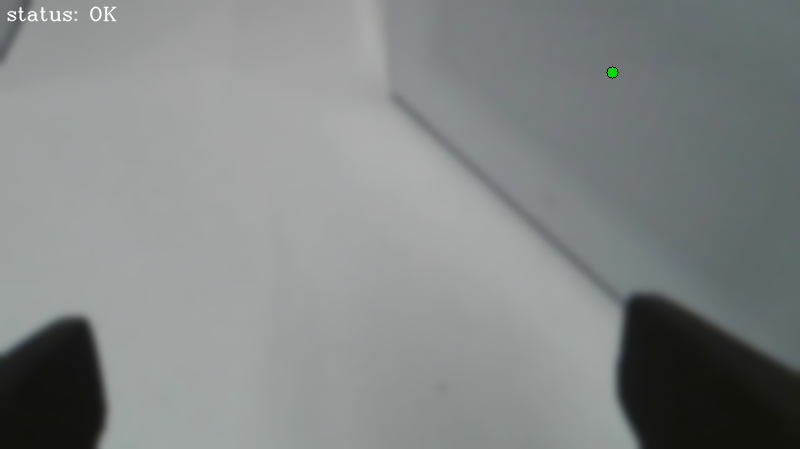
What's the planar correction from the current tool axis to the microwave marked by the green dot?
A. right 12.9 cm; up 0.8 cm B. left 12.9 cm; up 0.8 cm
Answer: A
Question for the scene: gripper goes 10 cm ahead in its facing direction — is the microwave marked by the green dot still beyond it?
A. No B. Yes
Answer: B
